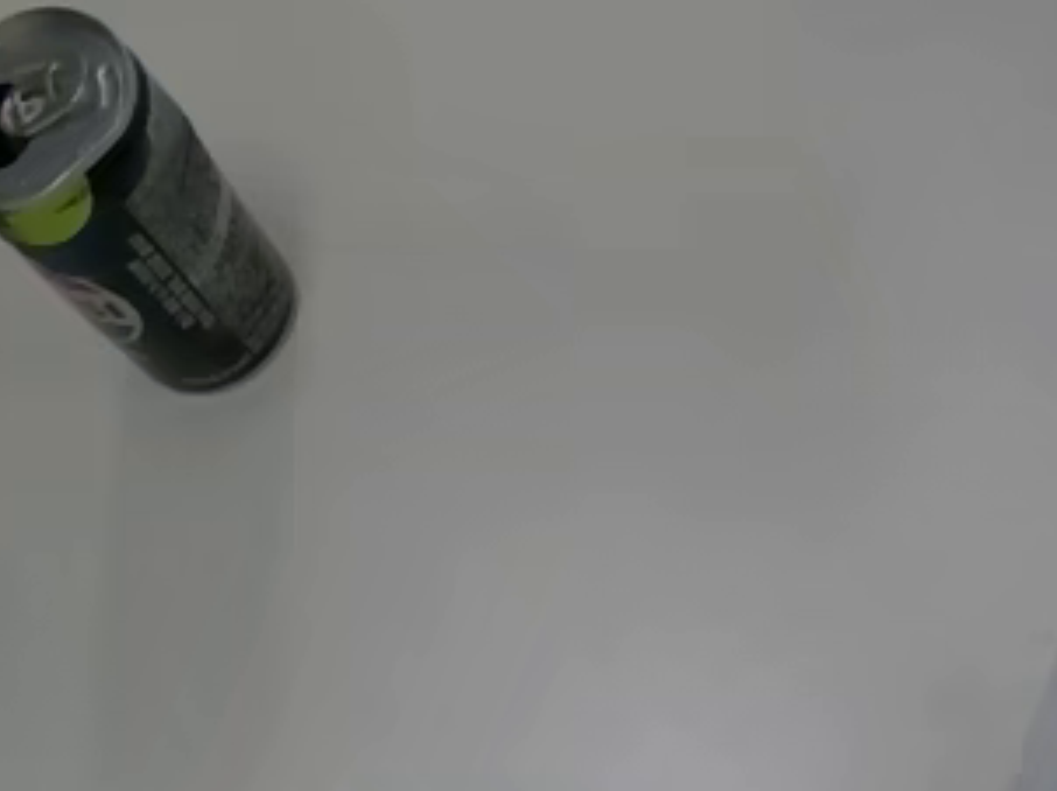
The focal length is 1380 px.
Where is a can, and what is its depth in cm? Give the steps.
Location: (71, 148)
Edge pixels: (44, 275), (190, 129)
Apparent size = √((190 - 44)² + (275 - 129)²) = 206 px
Actual size ≈ 4.9 cm
Depth = focal length × actual size / apparent size = 1380 × 4.9 / 206 = 32.8 cm
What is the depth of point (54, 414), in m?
0.406
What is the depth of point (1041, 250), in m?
0.358
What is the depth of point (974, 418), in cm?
34.9
